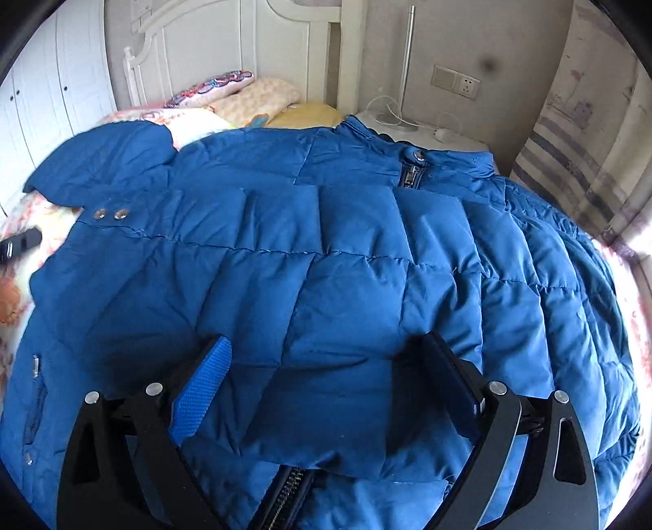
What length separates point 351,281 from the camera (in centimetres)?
11.6

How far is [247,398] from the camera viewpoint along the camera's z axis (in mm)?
91

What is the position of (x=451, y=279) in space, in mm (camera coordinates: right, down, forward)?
(64, 5, 118)

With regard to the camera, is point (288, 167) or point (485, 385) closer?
point (485, 385)

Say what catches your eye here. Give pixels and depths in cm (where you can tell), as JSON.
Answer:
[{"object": "blue quilted jacket", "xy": [326, 265], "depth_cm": 12.1}, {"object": "nightstand", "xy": [448, 139], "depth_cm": 67.0}, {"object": "white headboard", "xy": [245, 41]}, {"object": "striped curtain", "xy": [571, 163]}, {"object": "zipper", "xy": [412, 175], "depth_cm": 19.9}, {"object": "wall socket", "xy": [457, 84], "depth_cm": 60.7}]

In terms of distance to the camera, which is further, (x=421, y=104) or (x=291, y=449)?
(x=421, y=104)

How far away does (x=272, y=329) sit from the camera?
4.15 inches

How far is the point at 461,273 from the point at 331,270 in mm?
70

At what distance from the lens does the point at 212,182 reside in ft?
0.63

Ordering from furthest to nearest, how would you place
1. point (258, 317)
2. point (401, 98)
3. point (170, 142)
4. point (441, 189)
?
1. point (401, 98)
2. point (170, 142)
3. point (441, 189)
4. point (258, 317)

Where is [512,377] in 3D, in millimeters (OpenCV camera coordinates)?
(91, 53, 91)

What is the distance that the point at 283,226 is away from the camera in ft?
0.45

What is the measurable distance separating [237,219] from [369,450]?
0.14 m

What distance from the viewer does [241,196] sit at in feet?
0.51

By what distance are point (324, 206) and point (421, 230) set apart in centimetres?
5.9

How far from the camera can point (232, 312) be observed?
0.355 ft

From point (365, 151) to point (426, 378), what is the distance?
199mm

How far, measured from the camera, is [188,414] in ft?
0.21
